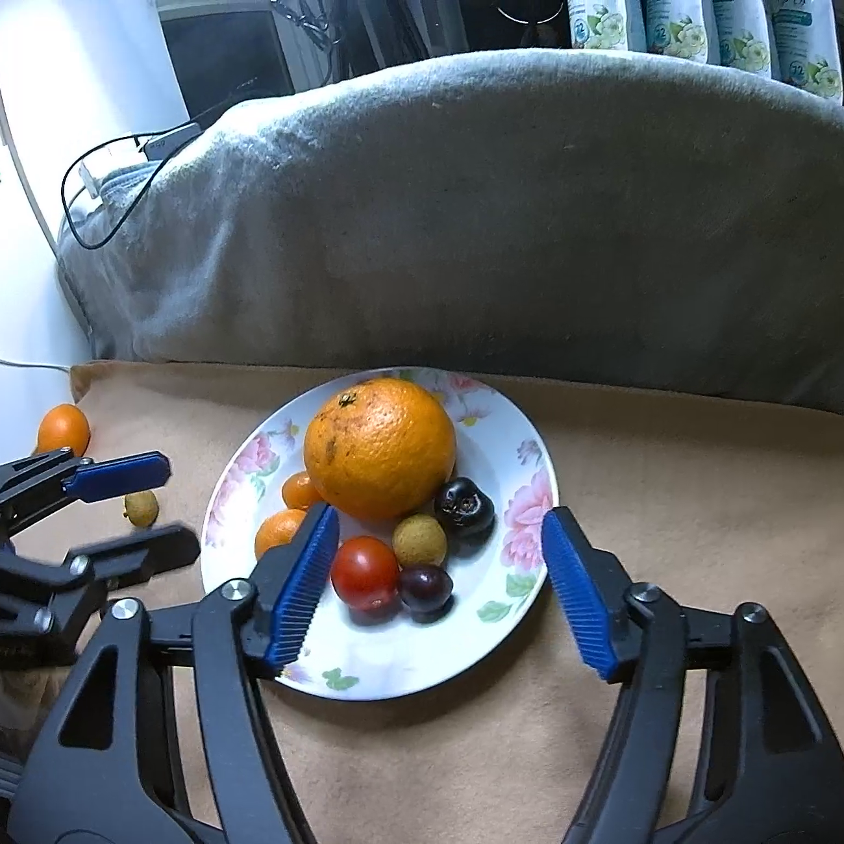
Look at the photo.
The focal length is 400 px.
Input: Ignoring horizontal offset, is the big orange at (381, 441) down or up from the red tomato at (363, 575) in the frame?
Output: up
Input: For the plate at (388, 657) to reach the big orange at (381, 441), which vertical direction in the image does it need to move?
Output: up
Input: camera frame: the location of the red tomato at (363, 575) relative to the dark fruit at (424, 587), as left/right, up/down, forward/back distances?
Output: left 25 millimetres; up 1 millimetre; forward 7 millimetres
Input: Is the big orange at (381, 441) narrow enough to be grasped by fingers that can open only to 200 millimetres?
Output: yes
